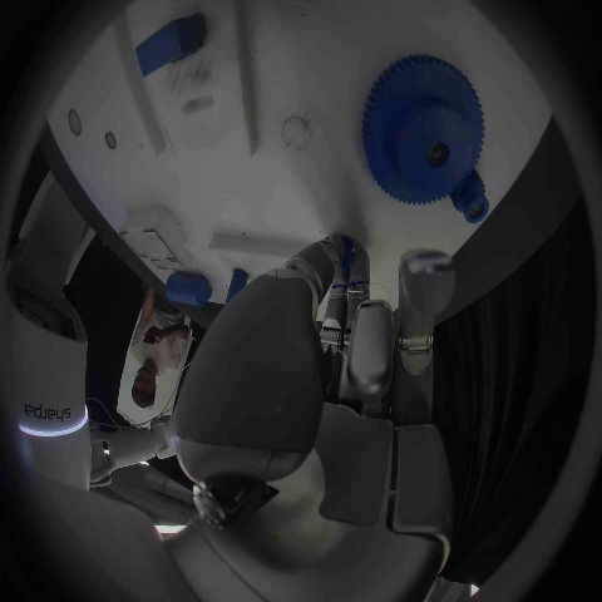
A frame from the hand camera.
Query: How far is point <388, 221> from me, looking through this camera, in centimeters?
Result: 10.7 cm
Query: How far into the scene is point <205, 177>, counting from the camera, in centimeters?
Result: 9.5 cm
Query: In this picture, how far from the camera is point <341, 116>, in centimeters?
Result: 6.2 cm
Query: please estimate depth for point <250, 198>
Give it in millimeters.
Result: 110 mm
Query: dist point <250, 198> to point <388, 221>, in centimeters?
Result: 9.8 cm
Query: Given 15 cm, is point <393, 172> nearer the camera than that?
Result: Yes
